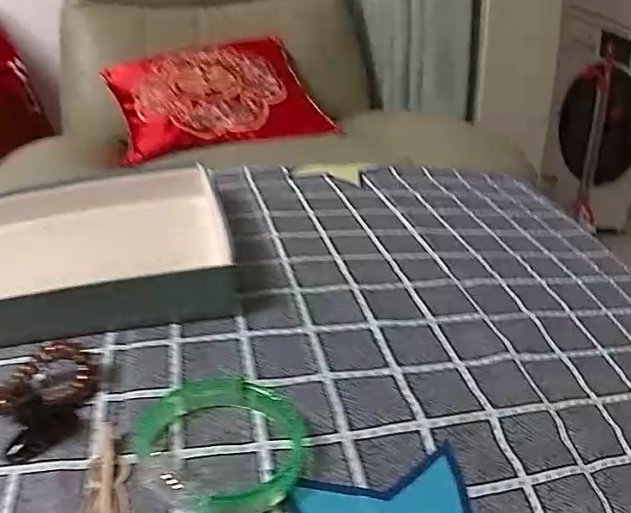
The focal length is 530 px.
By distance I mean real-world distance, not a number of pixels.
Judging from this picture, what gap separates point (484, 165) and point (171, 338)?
76.0cm

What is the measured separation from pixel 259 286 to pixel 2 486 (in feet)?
0.679

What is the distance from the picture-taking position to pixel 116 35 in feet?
3.924

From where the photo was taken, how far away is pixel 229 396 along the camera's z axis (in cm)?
25.3

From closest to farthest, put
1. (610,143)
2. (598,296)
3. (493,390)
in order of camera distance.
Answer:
(493,390), (598,296), (610,143)

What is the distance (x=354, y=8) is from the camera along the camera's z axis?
1455 mm

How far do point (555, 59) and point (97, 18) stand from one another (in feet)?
3.891

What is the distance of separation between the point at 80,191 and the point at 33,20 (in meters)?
1.461

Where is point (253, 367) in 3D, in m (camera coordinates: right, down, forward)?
(-0.033, 0.059, 0.276)

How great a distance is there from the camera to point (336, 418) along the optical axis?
24.8 centimetres

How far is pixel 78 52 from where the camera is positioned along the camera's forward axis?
46.88 inches

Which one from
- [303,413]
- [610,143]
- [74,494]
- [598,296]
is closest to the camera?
[74,494]

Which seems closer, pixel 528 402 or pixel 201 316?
pixel 528 402

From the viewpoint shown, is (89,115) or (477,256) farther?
(89,115)

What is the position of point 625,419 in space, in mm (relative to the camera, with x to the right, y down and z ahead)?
(185, 79, 261)

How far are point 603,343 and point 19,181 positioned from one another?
809 mm

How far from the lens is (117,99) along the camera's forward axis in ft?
3.593

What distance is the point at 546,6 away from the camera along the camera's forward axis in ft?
3.976

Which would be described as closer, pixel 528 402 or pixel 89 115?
pixel 528 402

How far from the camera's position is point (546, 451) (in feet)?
0.772

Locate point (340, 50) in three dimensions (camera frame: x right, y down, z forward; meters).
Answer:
(0.086, -0.566, 1.365)

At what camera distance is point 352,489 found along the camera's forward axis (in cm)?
20.9

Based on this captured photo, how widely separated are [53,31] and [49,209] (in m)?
1.438
